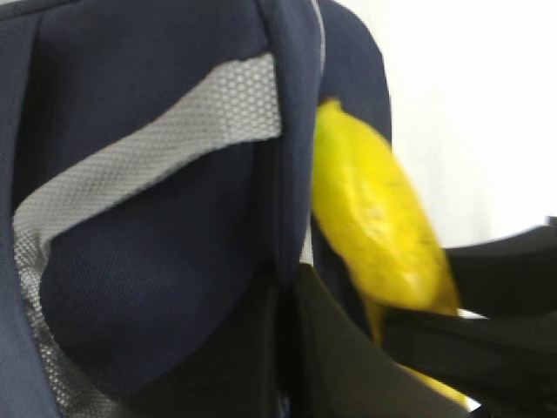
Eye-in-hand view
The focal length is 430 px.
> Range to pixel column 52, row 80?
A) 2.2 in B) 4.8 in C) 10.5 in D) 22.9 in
B
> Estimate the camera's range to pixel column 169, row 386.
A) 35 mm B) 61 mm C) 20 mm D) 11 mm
B
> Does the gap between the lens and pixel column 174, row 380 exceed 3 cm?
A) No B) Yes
B
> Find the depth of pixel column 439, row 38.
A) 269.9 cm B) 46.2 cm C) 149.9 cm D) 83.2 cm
B
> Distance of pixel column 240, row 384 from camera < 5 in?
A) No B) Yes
B
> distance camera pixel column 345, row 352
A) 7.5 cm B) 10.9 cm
A
